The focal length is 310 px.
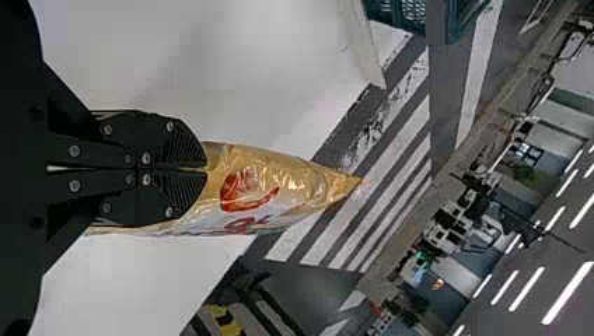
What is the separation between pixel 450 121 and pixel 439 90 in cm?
128.8

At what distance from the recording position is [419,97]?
3071 mm

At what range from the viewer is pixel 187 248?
512 mm

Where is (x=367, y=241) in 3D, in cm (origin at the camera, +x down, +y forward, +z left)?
(117.2, 475.6, -103.1)

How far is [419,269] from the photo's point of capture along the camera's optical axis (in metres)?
8.377

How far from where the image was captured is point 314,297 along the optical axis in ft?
14.006

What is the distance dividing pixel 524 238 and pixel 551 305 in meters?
1.122

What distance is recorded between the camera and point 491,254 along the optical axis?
1142.1 cm

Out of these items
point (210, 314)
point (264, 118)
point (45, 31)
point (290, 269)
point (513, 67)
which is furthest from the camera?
point (513, 67)

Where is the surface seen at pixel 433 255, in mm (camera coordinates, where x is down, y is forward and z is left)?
(2707, 9217, -4008)

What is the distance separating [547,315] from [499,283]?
523.3cm

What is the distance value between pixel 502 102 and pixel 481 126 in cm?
62.7

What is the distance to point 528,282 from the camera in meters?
6.922

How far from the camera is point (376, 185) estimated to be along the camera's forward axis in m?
3.570

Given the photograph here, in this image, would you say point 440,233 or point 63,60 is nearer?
point 63,60

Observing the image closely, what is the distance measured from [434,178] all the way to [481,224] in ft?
18.008

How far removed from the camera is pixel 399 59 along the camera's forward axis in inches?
92.36

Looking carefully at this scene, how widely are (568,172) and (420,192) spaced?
9.293 metres

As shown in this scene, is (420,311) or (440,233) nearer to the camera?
(440,233)

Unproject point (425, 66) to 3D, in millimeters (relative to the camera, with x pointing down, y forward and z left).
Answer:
(-911, 2750, -1120)

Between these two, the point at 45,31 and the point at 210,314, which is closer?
the point at 45,31

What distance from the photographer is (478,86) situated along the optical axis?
457.3 cm

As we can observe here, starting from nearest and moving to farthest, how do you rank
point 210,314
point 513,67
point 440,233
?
point 210,314 → point 513,67 → point 440,233
